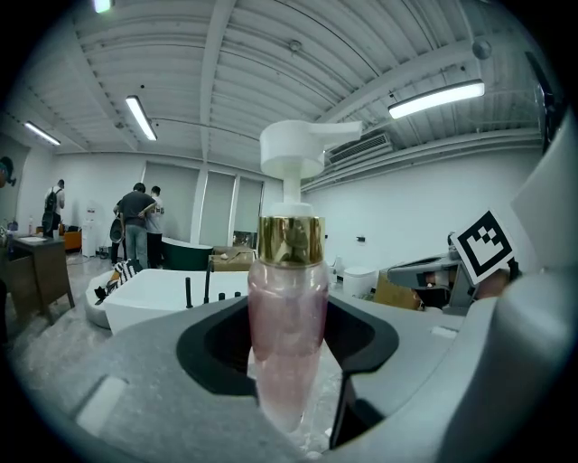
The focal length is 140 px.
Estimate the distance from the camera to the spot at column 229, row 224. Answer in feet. 12.1
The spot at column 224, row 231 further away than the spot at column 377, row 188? yes
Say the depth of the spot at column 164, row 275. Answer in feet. 3.3
